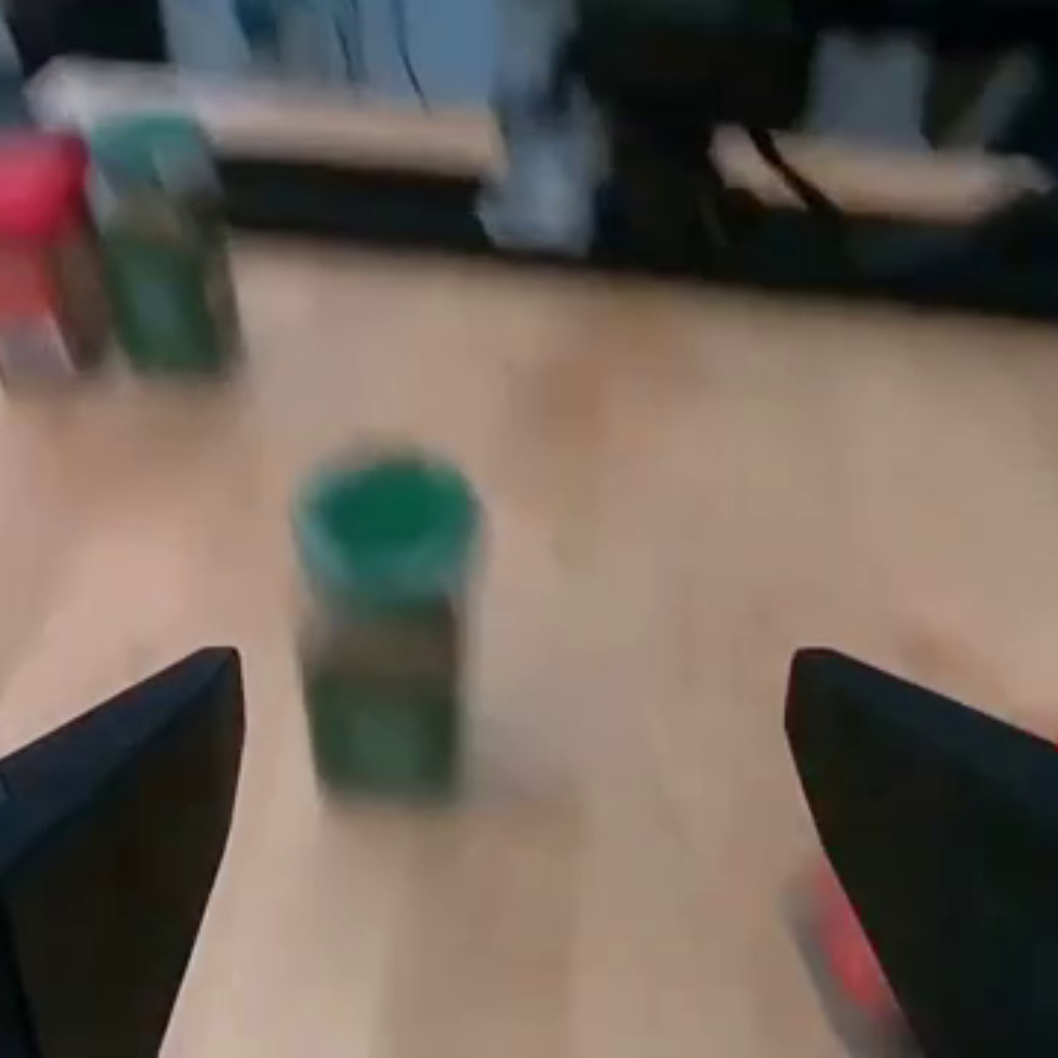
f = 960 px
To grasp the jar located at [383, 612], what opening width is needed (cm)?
Somewhere near 3.6 cm.

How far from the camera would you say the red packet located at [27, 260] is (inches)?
14.5 in or so.

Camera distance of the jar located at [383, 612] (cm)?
The jar located at [383, 612] sits about 21.8 cm away.

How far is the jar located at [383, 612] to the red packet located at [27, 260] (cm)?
Roughly 24.2 cm in a straight line.

